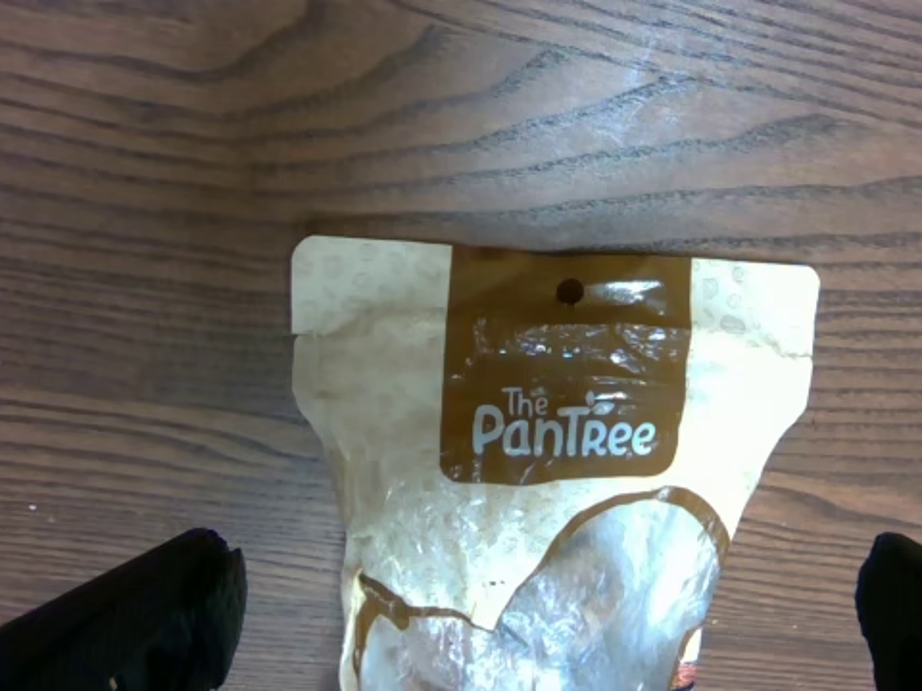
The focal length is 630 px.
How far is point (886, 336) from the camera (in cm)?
21.0
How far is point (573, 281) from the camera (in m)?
0.177
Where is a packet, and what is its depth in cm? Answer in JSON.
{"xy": [552, 396], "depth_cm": 17.3}
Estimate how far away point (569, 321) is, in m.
0.174
